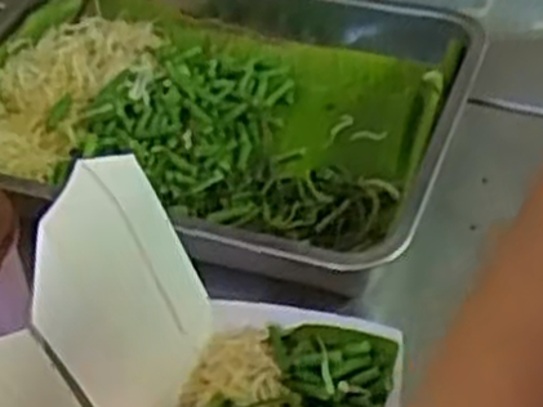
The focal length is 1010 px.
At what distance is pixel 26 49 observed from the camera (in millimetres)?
815

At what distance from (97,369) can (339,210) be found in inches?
9.81

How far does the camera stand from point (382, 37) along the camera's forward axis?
0.829 metres

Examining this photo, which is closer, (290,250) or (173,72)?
(290,250)

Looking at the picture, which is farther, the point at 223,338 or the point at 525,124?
the point at 525,124

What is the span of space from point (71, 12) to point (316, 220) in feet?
1.053

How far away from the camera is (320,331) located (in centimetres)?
60.6

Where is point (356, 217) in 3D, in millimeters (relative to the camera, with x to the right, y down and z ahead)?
(59, 10, 704)

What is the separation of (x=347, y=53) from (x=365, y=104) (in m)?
0.066

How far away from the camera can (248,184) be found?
73.0 centimetres

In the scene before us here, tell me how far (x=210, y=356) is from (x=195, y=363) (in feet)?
0.038

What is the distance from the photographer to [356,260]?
609 mm

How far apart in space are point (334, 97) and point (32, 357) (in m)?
0.411

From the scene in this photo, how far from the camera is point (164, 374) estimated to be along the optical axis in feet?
1.876

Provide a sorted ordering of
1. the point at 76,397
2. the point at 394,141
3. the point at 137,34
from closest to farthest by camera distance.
the point at 76,397, the point at 394,141, the point at 137,34

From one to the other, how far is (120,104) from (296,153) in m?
0.141

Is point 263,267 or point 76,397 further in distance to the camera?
point 263,267

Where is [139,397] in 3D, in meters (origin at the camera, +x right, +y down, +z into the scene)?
(-0.071, 0.105, 0.544)

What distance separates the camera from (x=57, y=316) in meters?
0.476

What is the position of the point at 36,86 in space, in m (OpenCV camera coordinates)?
(-0.187, -0.093, 0.804)

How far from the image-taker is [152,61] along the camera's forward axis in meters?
0.853

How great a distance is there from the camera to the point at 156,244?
0.566 meters

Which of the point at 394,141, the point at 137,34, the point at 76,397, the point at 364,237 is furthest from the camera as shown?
the point at 137,34
